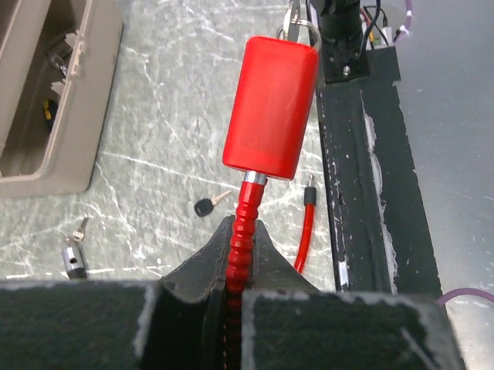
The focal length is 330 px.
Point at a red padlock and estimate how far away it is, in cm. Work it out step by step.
Location: (280, 62)
Endpoints: (257, 171), (285, 41)
Size in the image = sqrt((285 - 257)**2 + (171 - 41)**2) = 133 px
Real size ~ 3.0 cm
Depth = focal length * real size / size in the image = 330 * 3.0 / 133 = 7.4 cm
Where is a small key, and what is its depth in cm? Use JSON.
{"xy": [204, 204], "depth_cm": 51.0}
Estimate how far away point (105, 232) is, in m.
0.54
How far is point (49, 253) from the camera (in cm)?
55.4
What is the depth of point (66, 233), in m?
0.56
